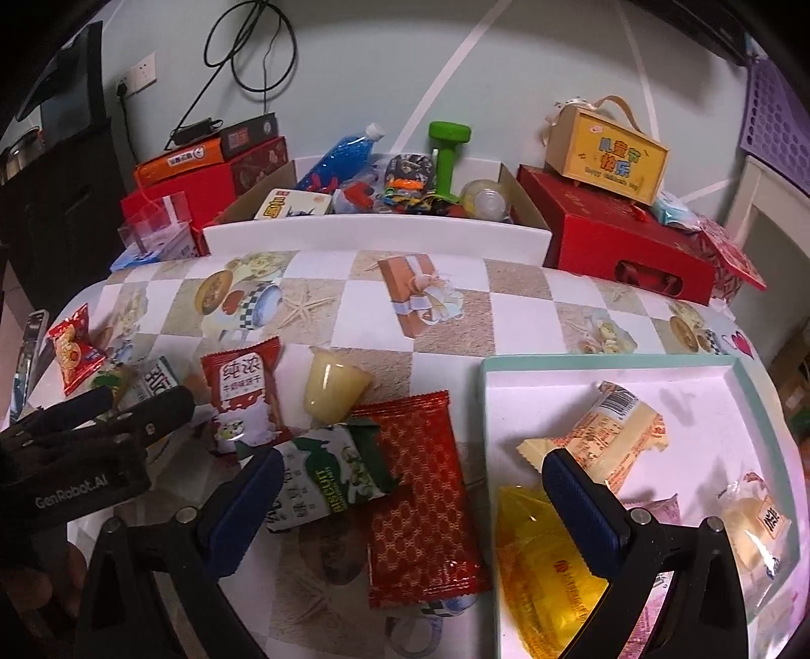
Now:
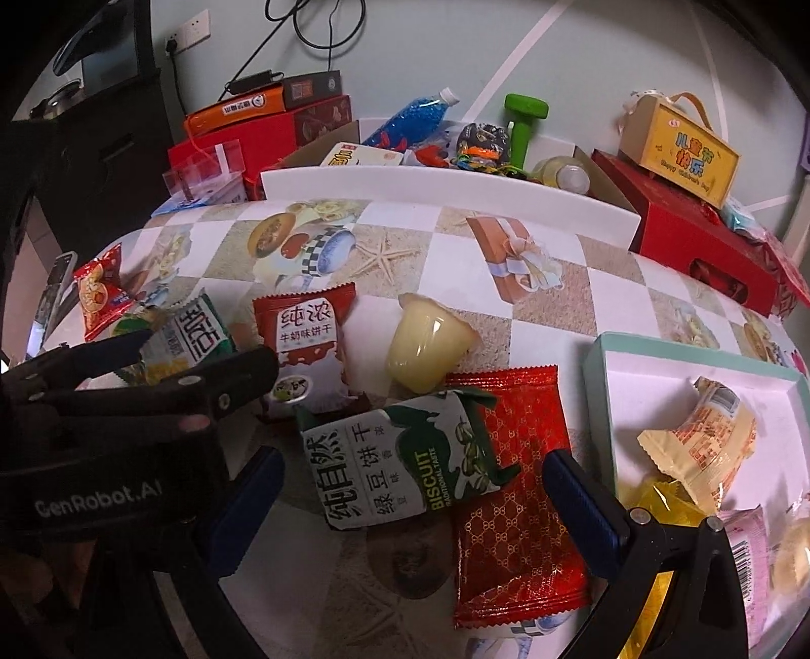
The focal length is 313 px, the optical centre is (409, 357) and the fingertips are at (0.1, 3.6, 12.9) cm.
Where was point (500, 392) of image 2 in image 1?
[395, 418]
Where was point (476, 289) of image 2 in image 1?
[383, 329]
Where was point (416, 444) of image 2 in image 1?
[316, 464]
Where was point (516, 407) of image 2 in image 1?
[408, 429]
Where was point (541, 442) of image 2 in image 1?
[429, 456]
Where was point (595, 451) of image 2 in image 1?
[484, 460]
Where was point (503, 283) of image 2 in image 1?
[406, 320]
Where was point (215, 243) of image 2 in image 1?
[168, 301]
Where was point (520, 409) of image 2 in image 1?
[411, 431]
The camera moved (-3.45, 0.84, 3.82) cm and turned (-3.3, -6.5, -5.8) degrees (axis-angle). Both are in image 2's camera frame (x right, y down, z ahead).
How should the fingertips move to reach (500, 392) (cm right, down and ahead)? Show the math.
Match in image 1: (395, 418)
Lens distortion: small
Corrected for the turn = (395, 418) rotated by (3.3, 6.5, 5.8) degrees = (425, 400)
Disparity in x = 425 - 500 = -75 px
Pixels from centre = 425 - 409 = 16 px
Depth = (focal length * move right - pixels from centre * move ahead) / disparity = (313 * (-3.45) - 16 * 3.82) / (-75) = (-1079.85 - 61.12) / (-75) = -1140.97 / (-75) = 15.2 cm
Right of the camera ≈ 4.6 cm
Down from the camera ≈ 1.7 cm
From the fingertips = (right, down, depth) - fingertips = (4.6, 1.7, 15.2) - (0.1, 3.6, 12.9) = (4.5, -1.9, 2.3) cm
Would closing now pinch that exact spot? no
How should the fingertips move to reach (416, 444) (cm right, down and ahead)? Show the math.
Match in image 1: (316, 464)
Lens distortion: too large to triangulate
Estimated depth ≈ 10.4 cm
Right of the camera = (x - centre x) * depth / focal length = (416 - 409) * 10.4 / 313 = 0.2 cm
Down from the camera = (y - centre y) * depth / focal length = (444 - 357) * 10.4 / 313 = 2.9 cm
From the fingertips = (right, down, depth) - fingertips = (0.2, 2.9, 10.4) - (0.1, 3.6, 12.9) = (0.1, -0.7, -2.5) cm
Would closing now pinch that exact spot? maybe
